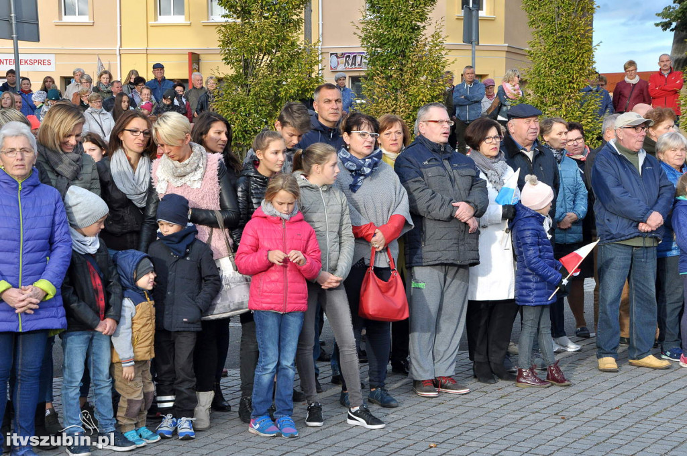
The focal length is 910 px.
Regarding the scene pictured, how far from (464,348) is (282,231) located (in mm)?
3395

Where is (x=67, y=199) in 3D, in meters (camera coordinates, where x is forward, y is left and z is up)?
(5.88, 1.78, 0.18)

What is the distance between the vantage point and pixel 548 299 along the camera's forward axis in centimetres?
741

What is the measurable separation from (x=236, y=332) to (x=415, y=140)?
3334 millimetres

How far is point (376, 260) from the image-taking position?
6.86m

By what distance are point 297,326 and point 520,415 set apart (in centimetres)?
177

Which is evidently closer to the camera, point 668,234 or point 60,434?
point 60,434

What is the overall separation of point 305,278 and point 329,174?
0.79m

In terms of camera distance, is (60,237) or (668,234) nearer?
(60,237)

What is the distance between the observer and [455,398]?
707 centimetres

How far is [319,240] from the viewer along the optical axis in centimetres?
645

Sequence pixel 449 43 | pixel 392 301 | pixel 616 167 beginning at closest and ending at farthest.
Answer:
pixel 392 301 < pixel 616 167 < pixel 449 43

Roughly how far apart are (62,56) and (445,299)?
88.6 ft

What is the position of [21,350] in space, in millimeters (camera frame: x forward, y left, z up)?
(5609, 1985, -756)

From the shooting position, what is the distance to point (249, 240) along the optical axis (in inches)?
241

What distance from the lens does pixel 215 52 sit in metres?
31.1

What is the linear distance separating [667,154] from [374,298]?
3734 mm

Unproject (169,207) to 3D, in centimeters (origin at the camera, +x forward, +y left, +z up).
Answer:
(607, 116, 13)

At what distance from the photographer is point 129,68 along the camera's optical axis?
31266 millimetres

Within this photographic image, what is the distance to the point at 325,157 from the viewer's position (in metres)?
6.45

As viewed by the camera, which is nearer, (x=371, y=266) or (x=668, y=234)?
(x=371, y=266)

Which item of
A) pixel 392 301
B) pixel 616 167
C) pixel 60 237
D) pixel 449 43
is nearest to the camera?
pixel 60 237

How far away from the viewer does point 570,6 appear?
1609cm
